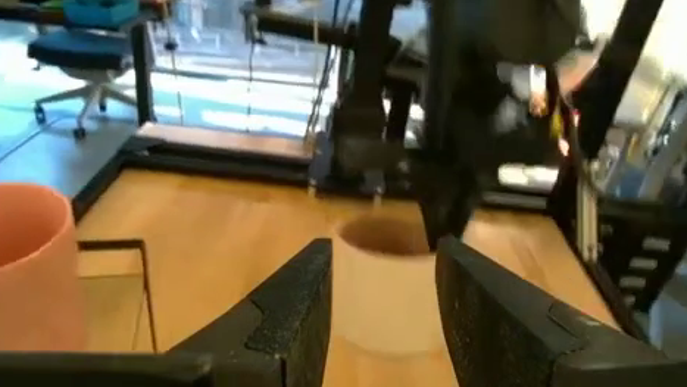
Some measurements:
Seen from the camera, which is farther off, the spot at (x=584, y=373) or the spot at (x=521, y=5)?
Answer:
The more distant is the spot at (x=521, y=5).
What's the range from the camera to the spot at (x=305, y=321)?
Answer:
Maybe 2.8 in.
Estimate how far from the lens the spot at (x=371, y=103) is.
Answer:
It's about 27.3 in away.
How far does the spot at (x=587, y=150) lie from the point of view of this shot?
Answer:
29.5 in, roughly.
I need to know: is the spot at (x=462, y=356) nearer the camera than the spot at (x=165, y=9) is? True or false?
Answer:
True.
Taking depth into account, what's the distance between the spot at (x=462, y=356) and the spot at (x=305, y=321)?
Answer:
Around 1.4 in.
